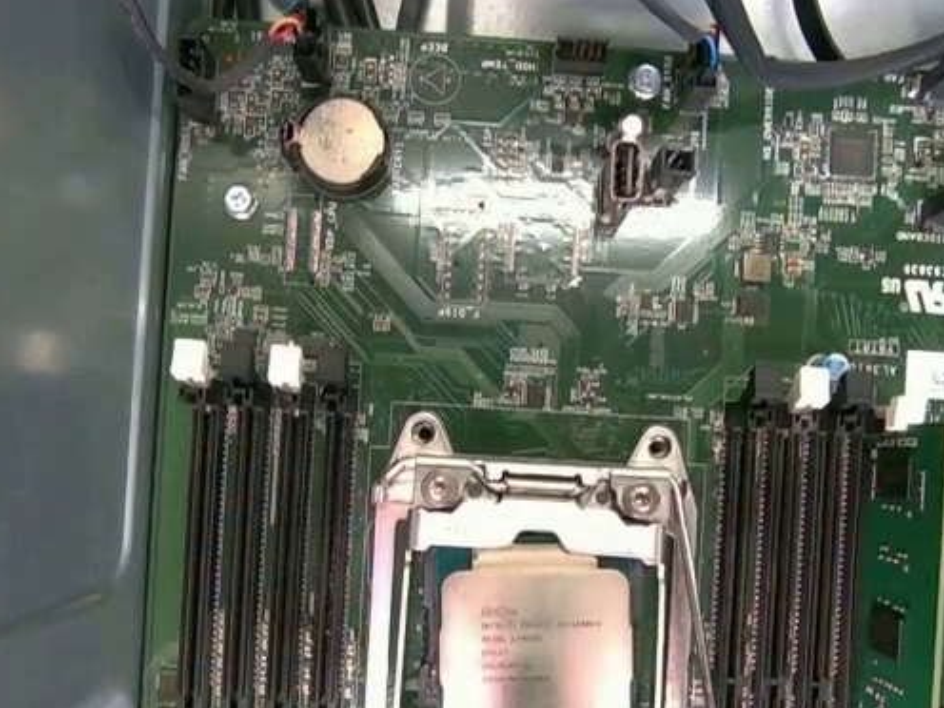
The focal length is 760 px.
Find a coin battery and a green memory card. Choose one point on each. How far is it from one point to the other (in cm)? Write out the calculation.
Coin battery: pixel (341, 141), depth ≈ 17.3 cm
Green memory card: pixel (887, 634), depth ≈ 16.3 cm
Offset across the image ≈ 16.4 cm
Depth offset = 17.3 - 16.3 = 1.0 cm
Total distance = √(offset across the image² + depth offset²) = √(16.4² + 1.0²) = 16.4 cm
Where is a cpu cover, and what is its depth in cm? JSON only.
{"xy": [398, 634], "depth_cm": 17.4}
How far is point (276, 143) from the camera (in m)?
0.178
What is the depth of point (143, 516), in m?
0.173
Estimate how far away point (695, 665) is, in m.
0.178
